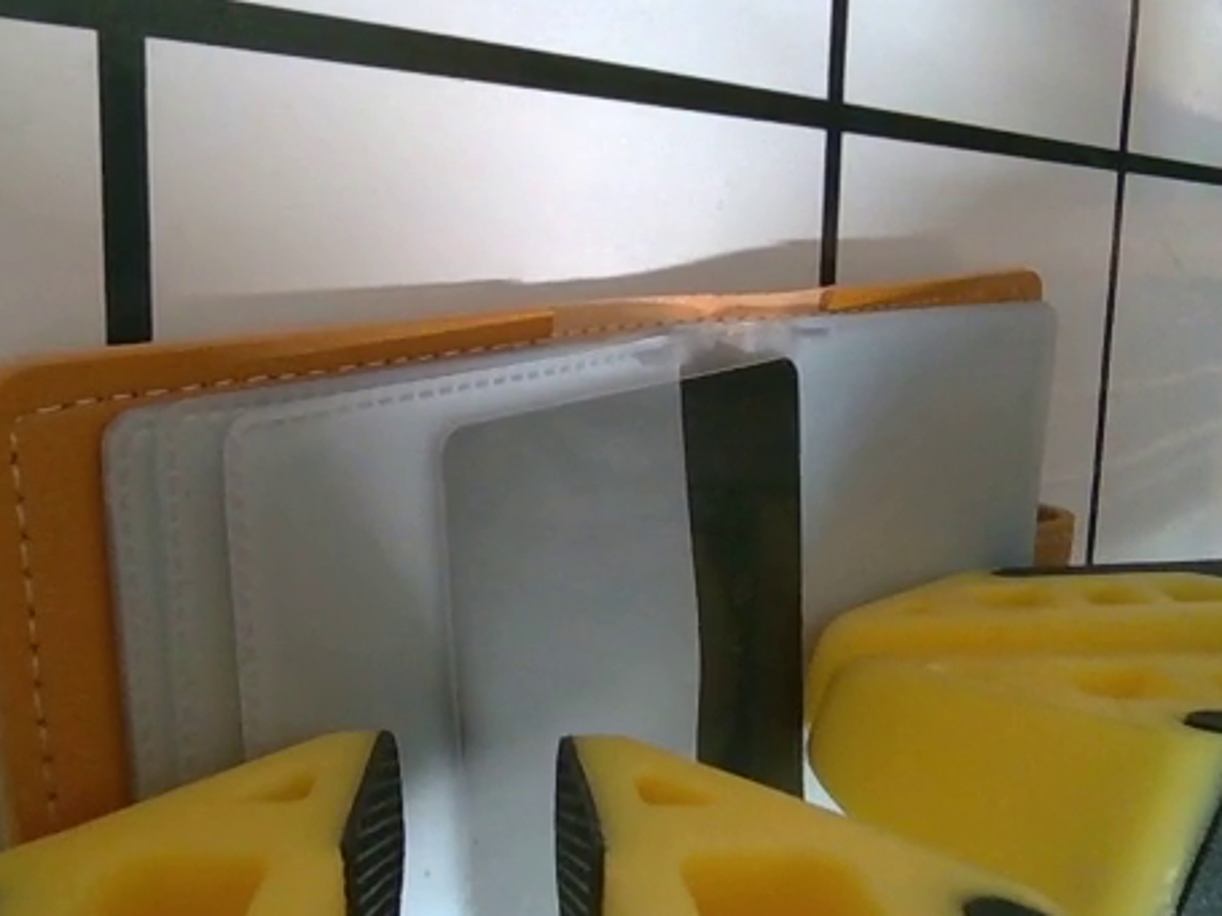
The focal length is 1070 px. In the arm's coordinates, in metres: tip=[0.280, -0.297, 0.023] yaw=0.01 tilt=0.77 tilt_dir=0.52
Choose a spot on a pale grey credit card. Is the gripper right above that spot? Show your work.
Pale grey credit card: pixel (570, 581)
Spot straight below the gripper: (428, 756)
Offset right in the image: about 0.018 m
Offset up in the image: about 0.014 m
Image right, in the arm's axes = (cos(yaw), sin(yaw)) = (cos(0.01), sin(0.01)) = (1.000, 0.010)
Image up, in the arm's axes = (-sin(yaw), cos(yaw)) = (-0.010, 1.000)
Move = offset right * image right + offset up * image up = 0.018 * (1.000, 0.010) + 0.014 * (-0.010, 1.000) = (0.018, 0.014) m
Target = tip + move = (0.280, -0.297) + (0.018, 0.014) = (0.298, -0.283) m
Length of the move = sqrt(0.018^2 + 0.014^2) = 0.023 m
Lined up (within 0.02 m)? 0.023 >= 0.02, so no
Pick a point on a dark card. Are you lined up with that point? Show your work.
Dark card: pixel (739, 554)
Spot straight below the gripper: (428, 756)
Offset right in the image: about 0.045 m
Offset up in the image: about 0.012 m
Image right, in the arm's axes = (cos(yaw), sin(yaw)) = (cos(0.01), sin(0.01)) = (1.000, 0.010)
Image up, in the arm's axes = (-sin(yaw), cos(yaw)) = (-0.010, 1.000)
Move = offset right * image right + offset up * image up = 0.045 * (1.000, 0.010) + 0.012 * (-0.010, 1.000) = (0.045, 0.012) m
Target = tip + move = (0.280, -0.297) + (0.045, 0.012) = (0.325, -0.285) m
Length of the move = sqrt(0.045^2 + 0.012^2) = 0.047 m
Lined up (within 0.02 m)? 0.047 >= 0.02, so no
